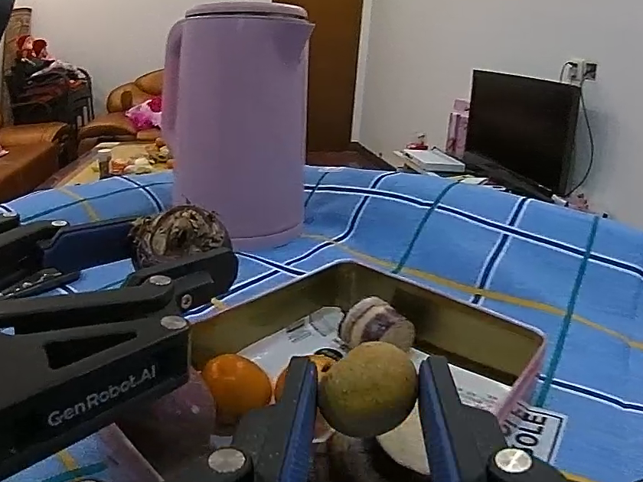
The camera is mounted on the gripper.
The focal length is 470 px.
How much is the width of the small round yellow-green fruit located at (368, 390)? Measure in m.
~0.027 meters
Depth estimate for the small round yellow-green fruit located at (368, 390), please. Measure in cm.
~11.2 centimeters
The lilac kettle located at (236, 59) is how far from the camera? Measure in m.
~0.374 meters
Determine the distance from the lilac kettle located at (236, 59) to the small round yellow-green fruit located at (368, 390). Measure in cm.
~34.8 centimeters
